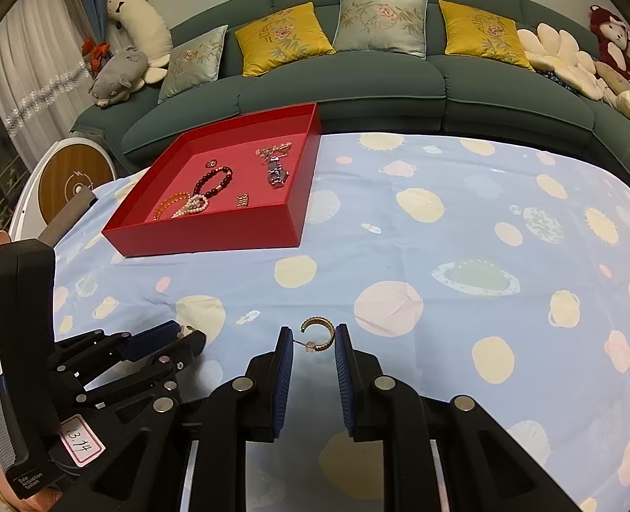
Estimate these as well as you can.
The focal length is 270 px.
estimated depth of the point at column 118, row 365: 17.7 cm
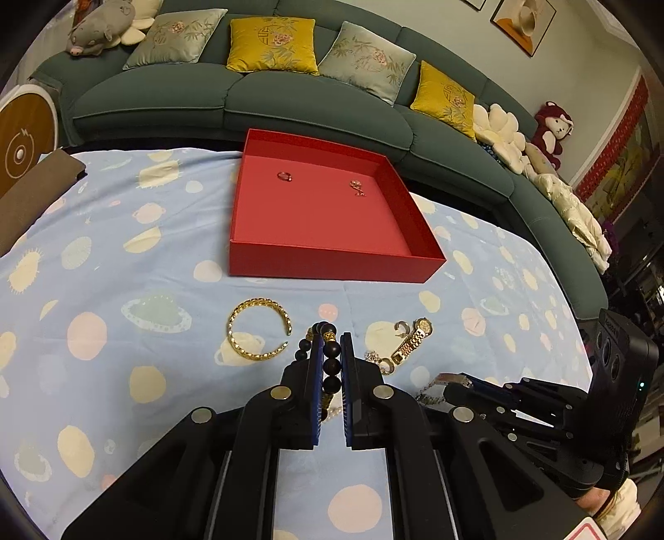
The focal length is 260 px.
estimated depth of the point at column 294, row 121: 73.3 cm
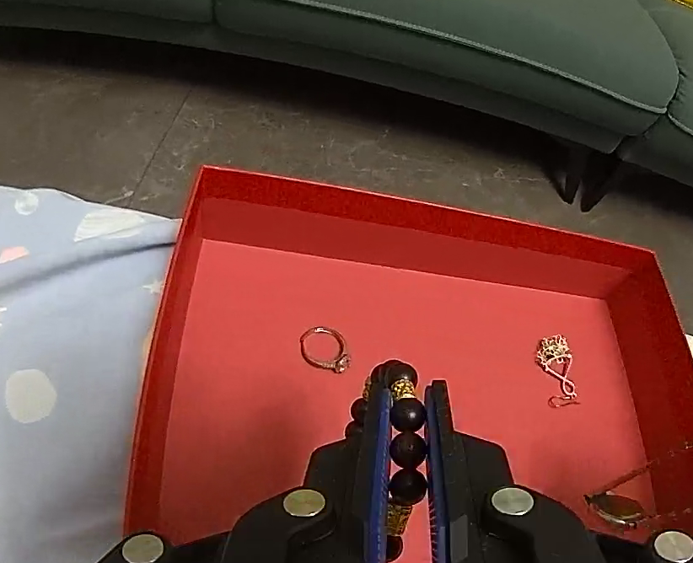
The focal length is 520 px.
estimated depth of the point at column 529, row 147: 102.2 cm
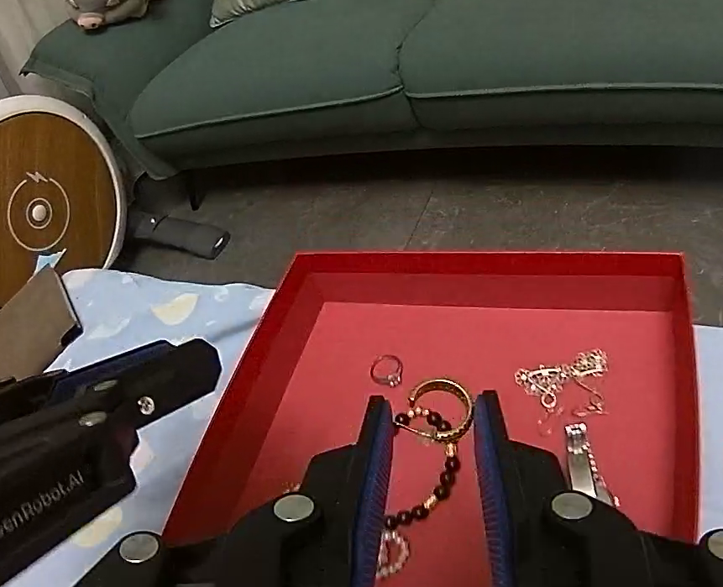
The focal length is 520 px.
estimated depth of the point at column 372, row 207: 109.9 cm
